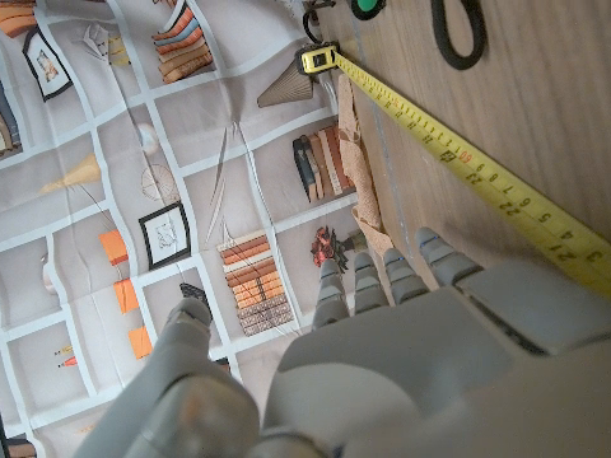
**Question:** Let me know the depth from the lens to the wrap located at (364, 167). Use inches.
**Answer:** 16.3in.

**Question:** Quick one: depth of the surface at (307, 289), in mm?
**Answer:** 587mm.

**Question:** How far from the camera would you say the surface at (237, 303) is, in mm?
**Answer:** 597mm.

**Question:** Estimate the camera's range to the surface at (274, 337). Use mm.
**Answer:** 589mm.

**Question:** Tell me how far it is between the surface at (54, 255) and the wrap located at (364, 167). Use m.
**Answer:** 0.665m.

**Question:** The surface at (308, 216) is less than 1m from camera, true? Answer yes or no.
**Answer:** Yes.

